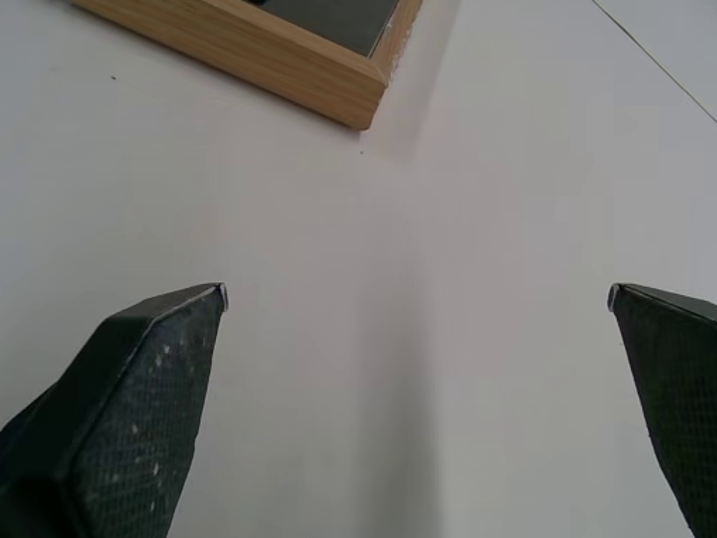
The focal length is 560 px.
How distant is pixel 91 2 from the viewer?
0.17 m

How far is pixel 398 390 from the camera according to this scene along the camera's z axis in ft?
0.46

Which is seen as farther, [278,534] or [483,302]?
[483,302]

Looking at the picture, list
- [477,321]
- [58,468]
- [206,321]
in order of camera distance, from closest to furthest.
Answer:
[58,468] → [206,321] → [477,321]

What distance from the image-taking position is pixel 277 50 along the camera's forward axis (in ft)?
0.55

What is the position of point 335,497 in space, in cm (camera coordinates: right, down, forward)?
(-0.5, 5.0, 12.1)

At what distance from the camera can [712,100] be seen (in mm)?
268

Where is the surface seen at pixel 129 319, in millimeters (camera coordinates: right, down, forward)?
(-30, 7, 73)

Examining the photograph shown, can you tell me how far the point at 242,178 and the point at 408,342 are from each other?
66 millimetres

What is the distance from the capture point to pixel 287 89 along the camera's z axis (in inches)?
6.97

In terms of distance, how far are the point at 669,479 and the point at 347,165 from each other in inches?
4.93

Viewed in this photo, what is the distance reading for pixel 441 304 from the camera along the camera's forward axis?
0.516 feet

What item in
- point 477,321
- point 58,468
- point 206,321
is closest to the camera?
point 58,468

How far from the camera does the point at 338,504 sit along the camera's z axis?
0.12m

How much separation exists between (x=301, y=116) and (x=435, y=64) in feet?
0.23

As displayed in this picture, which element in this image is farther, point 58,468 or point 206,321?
point 206,321

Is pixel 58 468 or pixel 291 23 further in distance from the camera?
pixel 291 23

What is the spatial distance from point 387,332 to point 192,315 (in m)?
0.07

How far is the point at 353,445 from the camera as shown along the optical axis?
12.9 centimetres

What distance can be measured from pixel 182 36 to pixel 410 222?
90 mm

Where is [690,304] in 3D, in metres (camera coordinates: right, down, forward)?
(0.049, 0.005, 0.079)

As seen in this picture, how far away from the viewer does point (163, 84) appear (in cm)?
17.1

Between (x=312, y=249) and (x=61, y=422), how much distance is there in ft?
0.33
